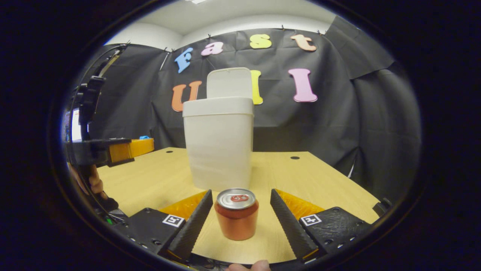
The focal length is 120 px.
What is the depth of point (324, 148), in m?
0.686
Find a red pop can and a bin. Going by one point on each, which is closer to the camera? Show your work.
Red pop can: at (236, 214), depth: about 13.2 cm
Bin: at (218, 143), depth: about 30.5 cm
Compare the depths: 13.2 < 30.5
Closer: red pop can
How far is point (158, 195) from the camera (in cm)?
26.3
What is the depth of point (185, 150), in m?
0.834
